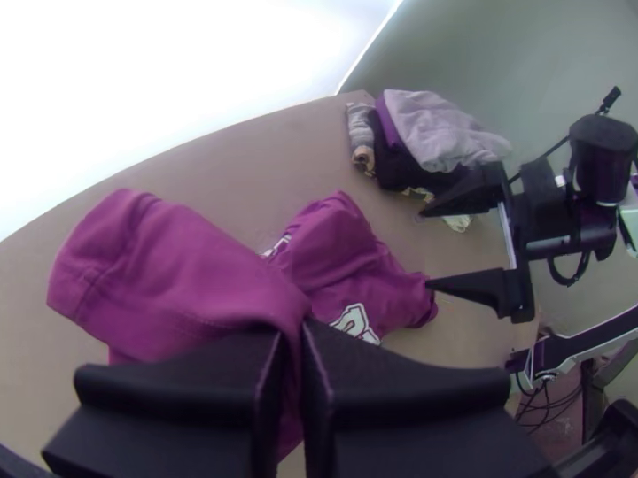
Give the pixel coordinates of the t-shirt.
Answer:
(187, 274)

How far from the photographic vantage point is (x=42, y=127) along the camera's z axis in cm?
31.9

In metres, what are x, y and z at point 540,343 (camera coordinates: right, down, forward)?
(0.457, 0.206, 0.473)

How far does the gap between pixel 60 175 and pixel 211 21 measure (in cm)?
41.4

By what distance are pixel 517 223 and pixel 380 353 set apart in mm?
226

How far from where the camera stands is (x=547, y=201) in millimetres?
189

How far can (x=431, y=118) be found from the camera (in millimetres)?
500

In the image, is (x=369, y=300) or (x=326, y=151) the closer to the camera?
(x=369, y=300)

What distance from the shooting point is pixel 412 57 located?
0.88 m

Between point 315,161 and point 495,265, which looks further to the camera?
point 495,265

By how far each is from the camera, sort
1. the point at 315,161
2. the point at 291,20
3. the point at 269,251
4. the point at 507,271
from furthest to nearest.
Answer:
1. the point at 291,20
2. the point at 315,161
3. the point at 269,251
4. the point at 507,271

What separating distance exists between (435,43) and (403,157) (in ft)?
2.13

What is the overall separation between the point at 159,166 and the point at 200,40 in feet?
1.01

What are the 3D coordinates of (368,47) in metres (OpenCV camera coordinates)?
(0.186, -0.667, 0.908)

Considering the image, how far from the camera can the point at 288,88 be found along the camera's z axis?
2.665ft

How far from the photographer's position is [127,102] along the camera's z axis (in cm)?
43.9

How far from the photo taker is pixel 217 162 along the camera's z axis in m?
0.39

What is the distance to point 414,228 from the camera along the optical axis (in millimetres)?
521
